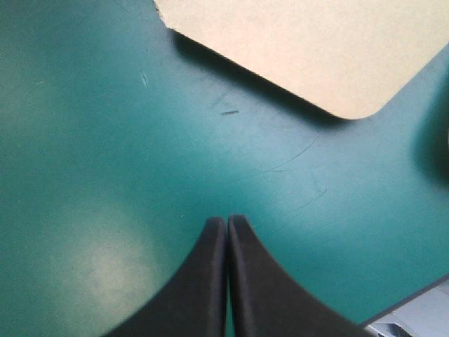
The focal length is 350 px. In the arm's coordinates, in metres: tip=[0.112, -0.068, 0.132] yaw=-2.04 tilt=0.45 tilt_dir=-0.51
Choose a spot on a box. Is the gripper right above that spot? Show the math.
Box: at (302, 49)
Where the gripper would land: (222, 221)
Gap right in the picture ≈ 0.044 m
Gap up in the picture ≈ 0.090 m
Picture right, in the arm's axes = (cos(yaw), sin(yaw)) = (cos(-2.04), sin(-2.04)) = (-0.452, -0.892)
Picture up, in the arm's axes = (-sin(yaw), cos(yaw)) = (0.892, -0.452)
Move = gap right * picture right + gap up * picture up = 0.044 * (-0.452, -0.892) + 0.090 * (0.892, -0.452) = (0.060, -0.080) m
Goal = tip + move = (0.112, -0.068) + (0.060, -0.080) = (0.172, -0.148) m
Length of the move = sqrt(0.060^2 + (-0.080)^2) = 0.100 m
Lined up (within 0.02 m)? 0.100 >= 0.02, so no
